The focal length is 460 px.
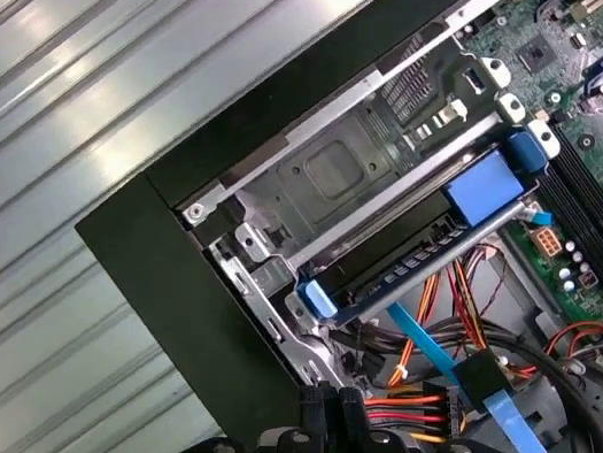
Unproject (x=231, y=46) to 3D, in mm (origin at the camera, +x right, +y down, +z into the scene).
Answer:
(-53, -137, 346)

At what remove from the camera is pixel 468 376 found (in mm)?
149

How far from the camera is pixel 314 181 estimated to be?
1.132 feet

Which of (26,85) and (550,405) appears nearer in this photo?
(550,405)

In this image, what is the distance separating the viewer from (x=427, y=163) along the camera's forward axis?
192mm

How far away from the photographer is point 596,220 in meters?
0.324

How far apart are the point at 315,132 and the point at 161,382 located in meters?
0.266

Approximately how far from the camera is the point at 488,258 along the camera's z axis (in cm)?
32.5

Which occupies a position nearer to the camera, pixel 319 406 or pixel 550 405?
pixel 319 406

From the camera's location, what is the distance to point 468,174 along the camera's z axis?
18.7cm

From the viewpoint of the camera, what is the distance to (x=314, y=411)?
0.409 ft

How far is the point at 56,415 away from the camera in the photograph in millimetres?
359

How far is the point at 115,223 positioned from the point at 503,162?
159 millimetres

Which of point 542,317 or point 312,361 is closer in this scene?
point 312,361

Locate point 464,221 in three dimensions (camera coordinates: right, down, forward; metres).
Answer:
(0.069, -0.002, 0.193)

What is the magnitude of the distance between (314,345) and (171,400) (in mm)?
220

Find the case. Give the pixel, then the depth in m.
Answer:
[164, 247], 0.176 m

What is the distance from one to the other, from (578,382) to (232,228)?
0.260 metres
